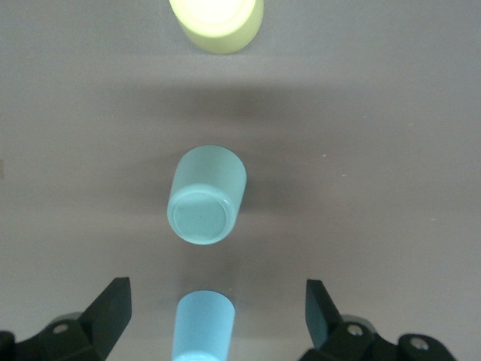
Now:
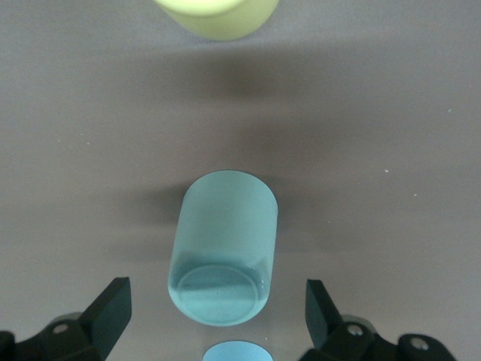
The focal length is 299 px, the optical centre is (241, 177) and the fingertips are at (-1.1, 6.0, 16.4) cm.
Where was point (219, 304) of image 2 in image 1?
[201, 223]
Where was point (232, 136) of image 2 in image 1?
[218, 120]
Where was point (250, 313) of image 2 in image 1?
[221, 233]
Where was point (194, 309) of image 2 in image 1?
[183, 228]
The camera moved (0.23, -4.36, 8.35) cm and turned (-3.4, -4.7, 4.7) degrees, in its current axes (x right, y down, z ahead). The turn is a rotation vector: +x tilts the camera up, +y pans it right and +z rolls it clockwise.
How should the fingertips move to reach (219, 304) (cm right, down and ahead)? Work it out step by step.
In image 1: (201, 223)
Lens distortion: small
Without the rotation = (201, 223) rotated by (3.4, 4.7, -4.7) degrees = (229, 207)
Parallax in y = 207 - 304 = -97 px
Pixels from centre = 207 - 177 = 30 px
Depth = (focal length * move down - pixels from centre * move ahead) / parallax = (299 * (-4.36) - 30 * 8.35) / (-97) = (-1303.64 - 250.5) / (-97) = -1554.14 / (-97) = 16.0 cm
Right of the camera = (x - centre x) * depth / focal length = (219 - 241) * 16.0 / 299 = -1.2 cm
Down from the camera = (y - centre y) * depth / focal length = (304 - 177) * 16.0 / 299 = 6.8 cm
Offset = (right, down, depth) - fingertips = (-1.2, 6.8, 16.0) - (-1.1, 6.0, 16.4) = (-0.1, 0.8, -0.4) cm
Between the fingers? yes
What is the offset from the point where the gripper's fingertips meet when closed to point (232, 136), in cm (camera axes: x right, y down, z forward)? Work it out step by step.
In image 1: (218, 120)
Lens distortion: small
Without the rotation = (218, 120) rotated by (3.4, 4.7, -4.7) degrees = (237, 103)
Parallax in y = 103 - 136 = -33 px
Pixels from centre = 103 - 177 = -74 px
Depth = (focal length * move down - pixels from centre * move ahead) / parallax = (299 * (-4.36) - (-74) * 8.35) / (-33) = (-1303.64 - (-617.9)) / (-33) = -685.74 / (-33) = 20.8 cm
Right of the camera = (x - centre x) * depth / focal length = (232 - 241) * 20.8 / 299 = -0.6 cm
Down from the camera = (y - centre y) * depth / focal length = (136 - 177) * 20.8 / 299 = -2.9 cm
Offset = (right, down, depth) - fingertips = (-0.6, -2.9, 20.8) - (-1.1, 6.0, 16.4) = (0.5, -8.9, 4.4) cm
Between the fingers? no
